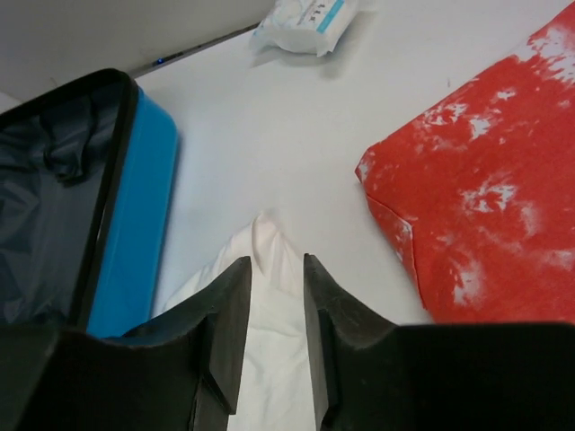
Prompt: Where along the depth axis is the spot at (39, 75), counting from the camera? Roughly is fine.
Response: Looks like 71 centimeters.

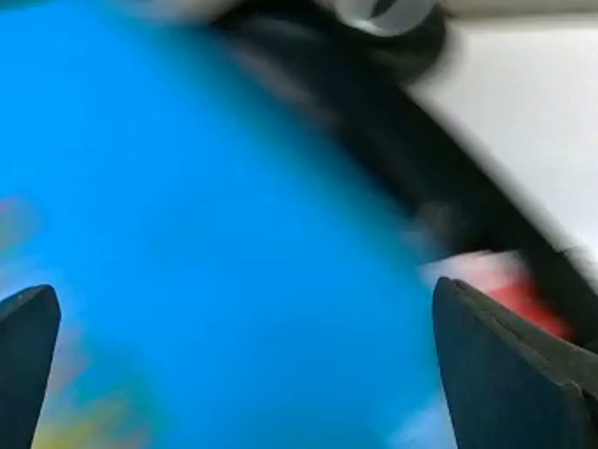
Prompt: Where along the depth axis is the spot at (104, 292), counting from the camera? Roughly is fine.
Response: Looks like 20 centimeters.

